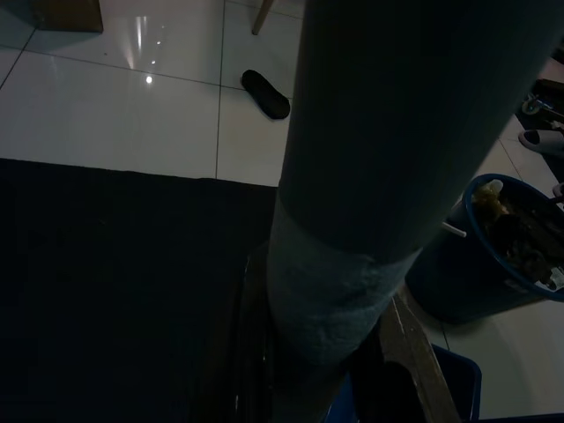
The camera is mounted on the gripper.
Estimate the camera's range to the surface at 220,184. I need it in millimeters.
I'd estimate 839 millimeters.

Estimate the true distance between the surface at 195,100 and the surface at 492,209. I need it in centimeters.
The distance is about 76.2 centimeters.

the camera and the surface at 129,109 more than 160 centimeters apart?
No

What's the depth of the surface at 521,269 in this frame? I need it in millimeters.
Around 645 millimeters.

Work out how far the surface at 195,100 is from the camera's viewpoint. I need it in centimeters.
About 95.4 centimeters from the camera.

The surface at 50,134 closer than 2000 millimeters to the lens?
Yes

